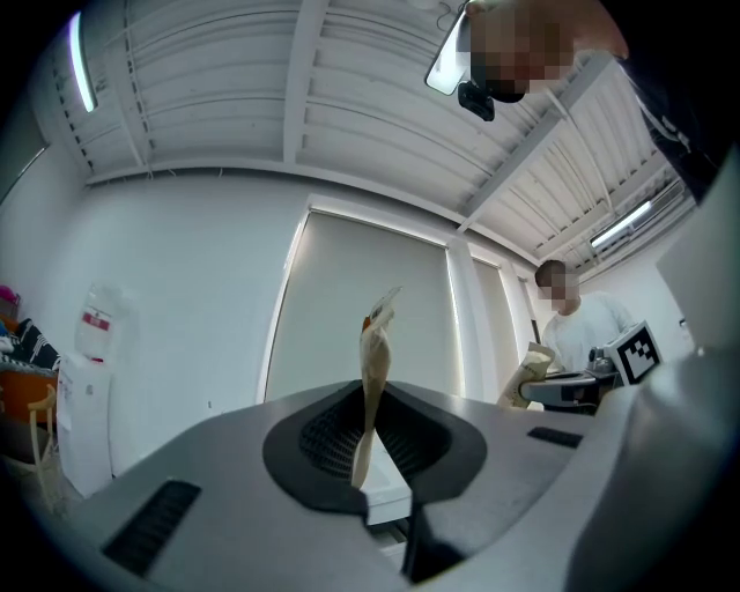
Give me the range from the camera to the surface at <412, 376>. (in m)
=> approximately 1.243 m
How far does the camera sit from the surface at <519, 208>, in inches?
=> approximately 65.5 in
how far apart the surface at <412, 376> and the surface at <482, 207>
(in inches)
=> approximately 72.3 in
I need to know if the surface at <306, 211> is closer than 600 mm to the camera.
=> nope
